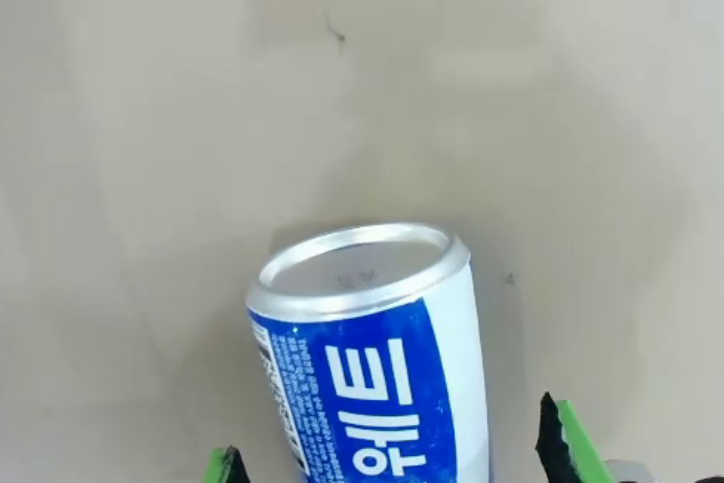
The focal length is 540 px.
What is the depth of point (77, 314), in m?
0.150
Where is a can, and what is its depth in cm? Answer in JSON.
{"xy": [364, 317], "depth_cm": 10.0}
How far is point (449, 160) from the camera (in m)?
0.137
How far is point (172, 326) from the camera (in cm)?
15.2
